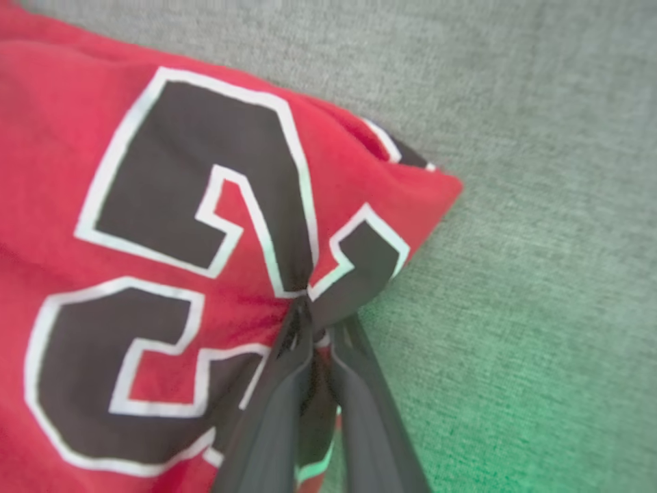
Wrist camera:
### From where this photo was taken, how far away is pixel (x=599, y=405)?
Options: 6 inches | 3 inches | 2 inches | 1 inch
3 inches

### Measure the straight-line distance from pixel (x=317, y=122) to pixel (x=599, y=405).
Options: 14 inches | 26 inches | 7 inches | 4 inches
4 inches

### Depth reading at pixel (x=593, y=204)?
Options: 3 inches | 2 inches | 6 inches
3 inches

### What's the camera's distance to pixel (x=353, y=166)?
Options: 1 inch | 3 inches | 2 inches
3 inches

